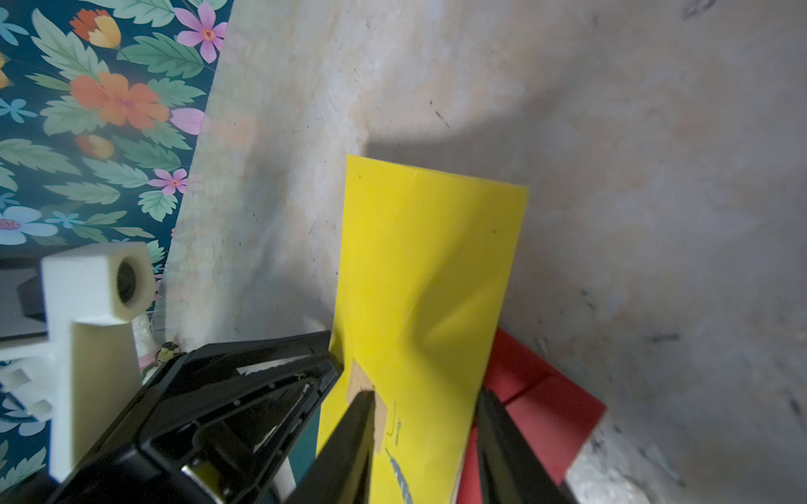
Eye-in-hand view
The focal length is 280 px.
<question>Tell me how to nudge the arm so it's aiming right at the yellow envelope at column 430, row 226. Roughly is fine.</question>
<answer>Right 0 in and up 2 in.</answer>
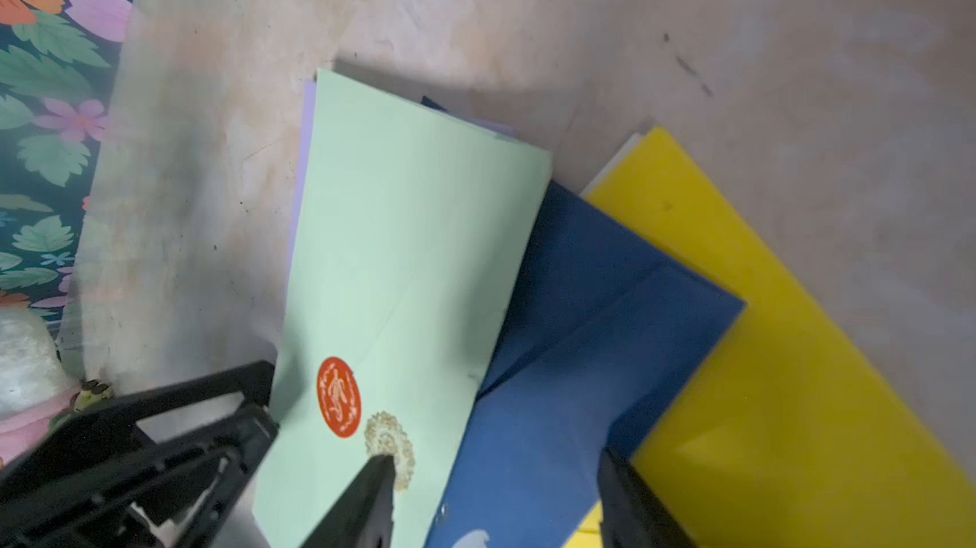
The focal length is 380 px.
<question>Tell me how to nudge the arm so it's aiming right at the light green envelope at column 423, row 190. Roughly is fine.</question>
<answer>Left 1 in and up 2 in.</answer>
